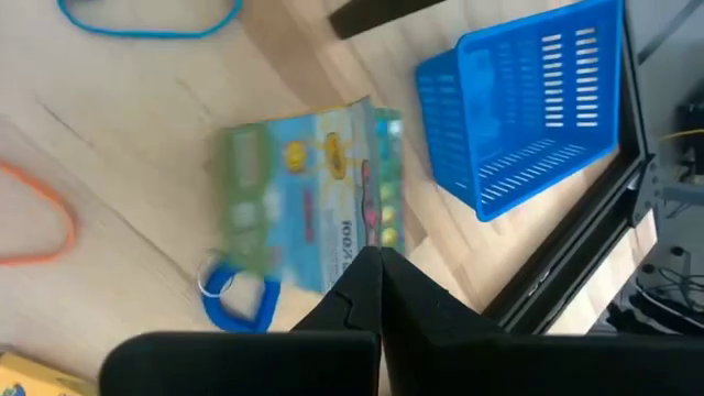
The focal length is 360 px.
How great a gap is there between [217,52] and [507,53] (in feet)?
0.70

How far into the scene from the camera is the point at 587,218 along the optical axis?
354 millimetres

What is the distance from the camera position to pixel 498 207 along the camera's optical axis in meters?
0.23

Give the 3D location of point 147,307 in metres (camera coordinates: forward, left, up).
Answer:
(0.196, 0.113, -0.059)

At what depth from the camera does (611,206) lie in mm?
368

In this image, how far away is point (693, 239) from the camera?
2477 millimetres

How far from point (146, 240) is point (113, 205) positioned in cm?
2.4

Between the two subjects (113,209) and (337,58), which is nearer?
(113,209)

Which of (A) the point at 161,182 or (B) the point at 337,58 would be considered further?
(B) the point at 337,58

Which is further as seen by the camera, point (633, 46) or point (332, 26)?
point (633, 46)

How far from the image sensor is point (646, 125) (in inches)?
14.00

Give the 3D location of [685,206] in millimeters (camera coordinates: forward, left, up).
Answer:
(2296, -2179, -37)

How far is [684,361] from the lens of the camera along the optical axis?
0.03m

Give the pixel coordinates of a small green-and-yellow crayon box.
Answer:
[314, 198]

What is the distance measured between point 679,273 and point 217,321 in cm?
333.6

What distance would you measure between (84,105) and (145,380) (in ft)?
0.58

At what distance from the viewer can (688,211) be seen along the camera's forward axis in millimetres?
2339

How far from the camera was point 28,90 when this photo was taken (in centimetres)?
15.3
